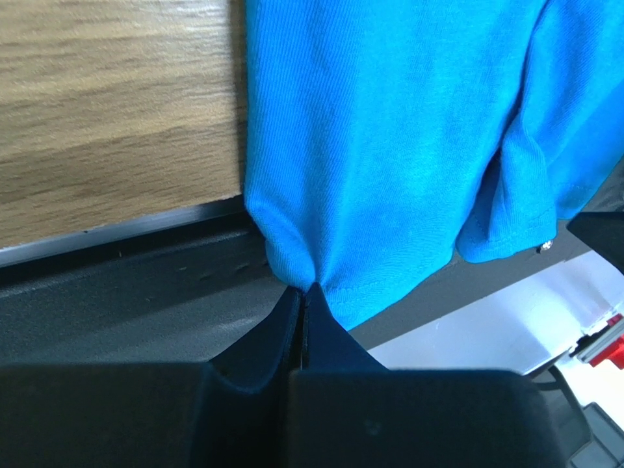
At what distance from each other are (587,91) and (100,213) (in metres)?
0.16

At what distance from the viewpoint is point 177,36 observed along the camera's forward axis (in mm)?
83

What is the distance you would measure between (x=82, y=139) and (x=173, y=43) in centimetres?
2.7

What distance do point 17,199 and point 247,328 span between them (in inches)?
3.95

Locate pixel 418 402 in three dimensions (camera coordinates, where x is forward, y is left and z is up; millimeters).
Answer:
(32, -8, -13)

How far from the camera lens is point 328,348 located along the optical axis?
86 millimetres

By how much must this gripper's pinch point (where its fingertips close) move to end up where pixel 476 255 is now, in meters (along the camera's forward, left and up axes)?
(0.038, -0.076, 0.011)

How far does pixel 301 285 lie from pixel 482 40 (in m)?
0.09

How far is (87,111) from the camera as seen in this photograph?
3.33 inches

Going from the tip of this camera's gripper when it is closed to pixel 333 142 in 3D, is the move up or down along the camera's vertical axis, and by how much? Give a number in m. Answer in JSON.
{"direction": "up", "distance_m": 0.046}

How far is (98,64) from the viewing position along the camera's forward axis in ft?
0.26

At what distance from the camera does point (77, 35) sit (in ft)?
0.24

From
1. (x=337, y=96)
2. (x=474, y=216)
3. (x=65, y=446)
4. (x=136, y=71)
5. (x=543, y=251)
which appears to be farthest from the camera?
(x=543, y=251)

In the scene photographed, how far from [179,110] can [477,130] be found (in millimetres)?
100

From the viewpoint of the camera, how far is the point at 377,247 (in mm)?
156

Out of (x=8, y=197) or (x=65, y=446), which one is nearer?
(x=65, y=446)

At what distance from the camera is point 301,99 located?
0.345 ft

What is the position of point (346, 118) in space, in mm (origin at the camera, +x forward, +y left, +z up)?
(112, -9, 30)

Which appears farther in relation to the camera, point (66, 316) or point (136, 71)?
point (66, 316)

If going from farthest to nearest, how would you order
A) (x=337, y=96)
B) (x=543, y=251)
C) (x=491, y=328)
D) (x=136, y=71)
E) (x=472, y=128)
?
(x=491, y=328) → (x=543, y=251) → (x=472, y=128) → (x=337, y=96) → (x=136, y=71)

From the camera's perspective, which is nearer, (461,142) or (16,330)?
(16,330)

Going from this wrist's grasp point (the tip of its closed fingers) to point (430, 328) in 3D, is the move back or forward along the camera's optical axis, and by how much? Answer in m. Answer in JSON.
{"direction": "forward", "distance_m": 0.126}

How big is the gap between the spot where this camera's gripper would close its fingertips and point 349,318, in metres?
0.03

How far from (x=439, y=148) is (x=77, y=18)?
11.0 cm

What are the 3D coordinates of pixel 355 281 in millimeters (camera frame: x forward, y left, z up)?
(158, -16, -18)

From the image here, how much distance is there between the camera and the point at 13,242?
0.10 m

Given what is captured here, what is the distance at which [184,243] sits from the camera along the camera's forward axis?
126 millimetres
